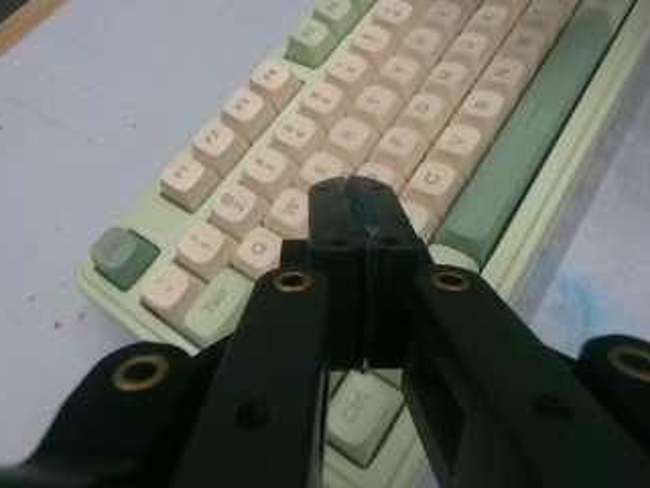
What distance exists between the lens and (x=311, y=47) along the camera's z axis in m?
0.192

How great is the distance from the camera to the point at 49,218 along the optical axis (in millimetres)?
230

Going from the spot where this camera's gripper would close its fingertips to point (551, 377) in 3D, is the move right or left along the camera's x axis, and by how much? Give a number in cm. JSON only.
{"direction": "right", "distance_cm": 2.5}

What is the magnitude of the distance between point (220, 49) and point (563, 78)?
195 millimetres

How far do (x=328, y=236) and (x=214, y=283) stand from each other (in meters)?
0.073

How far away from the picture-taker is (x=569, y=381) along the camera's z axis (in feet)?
0.185

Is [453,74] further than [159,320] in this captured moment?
Yes

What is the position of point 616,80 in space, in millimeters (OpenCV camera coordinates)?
(112, -63, 168)

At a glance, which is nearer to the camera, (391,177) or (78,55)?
(391,177)

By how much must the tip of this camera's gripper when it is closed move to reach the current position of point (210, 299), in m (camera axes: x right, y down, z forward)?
(-0.042, 0.023, 0.038)

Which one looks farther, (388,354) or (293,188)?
(293,188)

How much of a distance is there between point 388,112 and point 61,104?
225mm

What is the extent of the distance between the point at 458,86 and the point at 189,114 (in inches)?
5.84

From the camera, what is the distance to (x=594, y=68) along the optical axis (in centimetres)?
17.1

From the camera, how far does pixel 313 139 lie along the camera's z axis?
0.171 m

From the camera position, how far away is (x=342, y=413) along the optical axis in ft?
0.401

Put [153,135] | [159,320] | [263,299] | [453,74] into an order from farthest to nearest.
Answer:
[153,135] → [453,74] → [159,320] → [263,299]

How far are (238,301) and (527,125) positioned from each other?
11.8 centimetres

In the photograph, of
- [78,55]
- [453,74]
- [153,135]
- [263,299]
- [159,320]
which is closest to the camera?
[263,299]

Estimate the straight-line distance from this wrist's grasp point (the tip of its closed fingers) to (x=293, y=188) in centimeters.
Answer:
6.3

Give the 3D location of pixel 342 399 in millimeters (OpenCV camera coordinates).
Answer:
(5, 44, 124)

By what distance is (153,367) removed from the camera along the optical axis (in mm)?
65

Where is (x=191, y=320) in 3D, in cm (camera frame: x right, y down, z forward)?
(-4.3, 2.5, 14.3)

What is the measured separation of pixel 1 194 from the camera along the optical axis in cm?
24.9

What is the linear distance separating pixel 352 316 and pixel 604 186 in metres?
0.136

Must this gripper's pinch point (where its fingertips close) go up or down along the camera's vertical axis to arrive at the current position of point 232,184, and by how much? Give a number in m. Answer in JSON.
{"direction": "up", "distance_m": 0.019}

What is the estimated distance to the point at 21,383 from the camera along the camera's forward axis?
184mm
